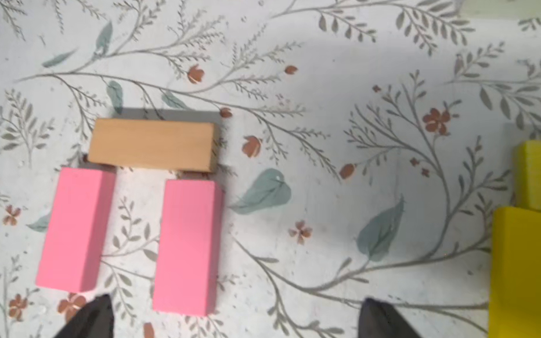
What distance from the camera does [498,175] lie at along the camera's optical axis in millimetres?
198

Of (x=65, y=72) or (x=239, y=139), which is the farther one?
(x=65, y=72)

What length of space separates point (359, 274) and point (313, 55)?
0.111 metres

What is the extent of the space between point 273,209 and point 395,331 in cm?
12.6

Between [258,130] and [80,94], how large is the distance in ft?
0.403

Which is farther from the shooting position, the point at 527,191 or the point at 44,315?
the point at 44,315

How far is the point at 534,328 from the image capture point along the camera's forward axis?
0.174m

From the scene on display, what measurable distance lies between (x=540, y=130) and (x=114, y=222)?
0.228m

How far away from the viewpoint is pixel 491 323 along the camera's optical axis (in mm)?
186

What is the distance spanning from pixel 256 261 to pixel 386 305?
0.389 ft

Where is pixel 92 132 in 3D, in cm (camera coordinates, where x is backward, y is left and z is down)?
(-23.9, 11.4, -2.2)

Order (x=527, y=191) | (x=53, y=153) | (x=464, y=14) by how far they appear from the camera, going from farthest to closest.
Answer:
(x=53, y=153) > (x=464, y=14) > (x=527, y=191)

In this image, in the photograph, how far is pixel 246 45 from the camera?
0.230 metres

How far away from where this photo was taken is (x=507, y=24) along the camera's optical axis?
207mm

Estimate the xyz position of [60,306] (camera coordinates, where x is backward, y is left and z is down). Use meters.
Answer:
(-0.225, 0.119, 0.071)

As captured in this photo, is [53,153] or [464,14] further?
[53,153]

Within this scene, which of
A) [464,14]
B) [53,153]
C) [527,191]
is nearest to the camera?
[527,191]

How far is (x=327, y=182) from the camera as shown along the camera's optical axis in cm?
21.1

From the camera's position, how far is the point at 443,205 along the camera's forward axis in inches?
7.88

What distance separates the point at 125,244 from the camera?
0.225 metres

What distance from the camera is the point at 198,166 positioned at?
20.9 cm

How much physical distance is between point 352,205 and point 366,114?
1.81 inches

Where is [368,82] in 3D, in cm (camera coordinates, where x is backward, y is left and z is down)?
(-21.4, -5.3, -4.6)
